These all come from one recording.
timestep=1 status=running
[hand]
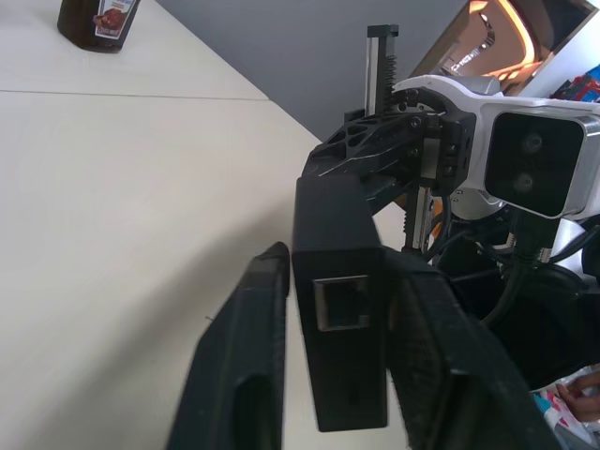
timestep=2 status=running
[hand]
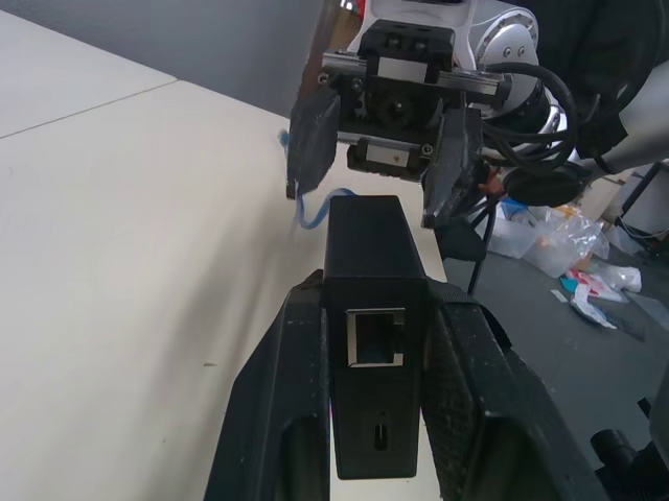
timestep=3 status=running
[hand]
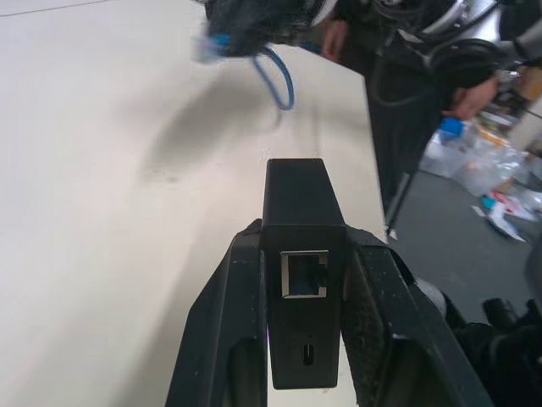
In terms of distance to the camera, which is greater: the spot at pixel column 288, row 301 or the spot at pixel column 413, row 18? The spot at pixel column 413, row 18.
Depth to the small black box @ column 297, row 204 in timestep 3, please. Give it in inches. Approx. 3.5 inches.
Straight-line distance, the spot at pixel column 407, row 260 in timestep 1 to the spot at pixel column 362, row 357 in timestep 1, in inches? Approx. 1.0 inches.
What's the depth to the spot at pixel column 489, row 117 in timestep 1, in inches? Approx. 6.0 inches.
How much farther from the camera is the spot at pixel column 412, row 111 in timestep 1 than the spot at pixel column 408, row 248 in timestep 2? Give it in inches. 3.0 inches.
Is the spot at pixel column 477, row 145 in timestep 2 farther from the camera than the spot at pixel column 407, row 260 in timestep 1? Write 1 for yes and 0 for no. 1
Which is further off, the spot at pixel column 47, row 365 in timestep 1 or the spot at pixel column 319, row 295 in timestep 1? The spot at pixel column 47, row 365 in timestep 1.
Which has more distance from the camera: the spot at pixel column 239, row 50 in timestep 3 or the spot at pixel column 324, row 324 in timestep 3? The spot at pixel column 239, row 50 in timestep 3.
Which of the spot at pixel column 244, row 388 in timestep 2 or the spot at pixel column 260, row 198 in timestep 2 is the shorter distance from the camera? The spot at pixel column 244, row 388 in timestep 2.
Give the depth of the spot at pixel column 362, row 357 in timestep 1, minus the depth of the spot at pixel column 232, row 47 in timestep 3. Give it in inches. -3.2 inches.
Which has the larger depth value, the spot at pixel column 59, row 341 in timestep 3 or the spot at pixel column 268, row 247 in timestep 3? The spot at pixel column 59, row 341 in timestep 3.
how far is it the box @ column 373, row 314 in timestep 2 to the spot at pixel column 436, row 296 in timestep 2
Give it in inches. Approx. 0.5 inches.
